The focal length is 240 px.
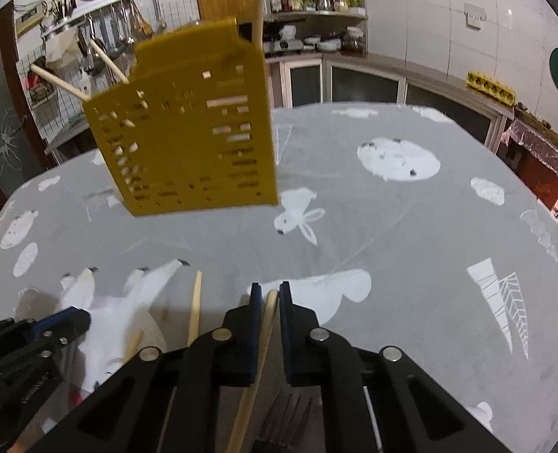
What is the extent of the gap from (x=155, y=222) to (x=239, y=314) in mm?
157

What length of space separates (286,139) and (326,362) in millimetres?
266

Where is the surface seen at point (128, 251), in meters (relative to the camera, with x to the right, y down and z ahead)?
(-0.133, 0.022, 0.180)

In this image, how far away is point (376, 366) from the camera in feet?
0.208

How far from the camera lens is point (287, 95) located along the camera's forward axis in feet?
3.939

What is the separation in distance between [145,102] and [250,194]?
116 millimetres

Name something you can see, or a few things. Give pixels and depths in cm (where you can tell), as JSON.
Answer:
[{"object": "dark grey metal fork", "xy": [284, 424], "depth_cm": 9.2}, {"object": "cream chopstick", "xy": [264, 332]}]

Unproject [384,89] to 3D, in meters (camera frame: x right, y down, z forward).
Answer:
(0.558, -0.710, 1.001)

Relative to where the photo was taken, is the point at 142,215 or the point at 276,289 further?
the point at 142,215

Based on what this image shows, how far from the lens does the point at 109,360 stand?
0.112 m

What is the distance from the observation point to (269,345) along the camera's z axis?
125 millimetres

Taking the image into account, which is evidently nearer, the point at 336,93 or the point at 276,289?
the point at 276,289

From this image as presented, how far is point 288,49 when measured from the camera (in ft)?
3.484

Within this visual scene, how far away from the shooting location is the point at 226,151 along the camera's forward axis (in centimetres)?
17.3

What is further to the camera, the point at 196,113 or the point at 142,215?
the point at 142,215

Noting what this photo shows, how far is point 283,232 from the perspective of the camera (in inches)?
7.25

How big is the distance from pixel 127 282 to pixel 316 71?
1465mm

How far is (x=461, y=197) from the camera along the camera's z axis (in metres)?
0.199
